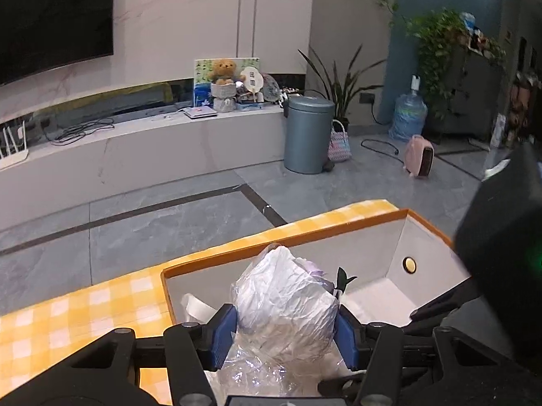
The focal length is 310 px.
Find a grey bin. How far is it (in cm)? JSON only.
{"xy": [309, 116], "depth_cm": 145.2}
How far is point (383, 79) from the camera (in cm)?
208.1
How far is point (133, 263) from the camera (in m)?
0.982
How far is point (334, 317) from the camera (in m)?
0.136
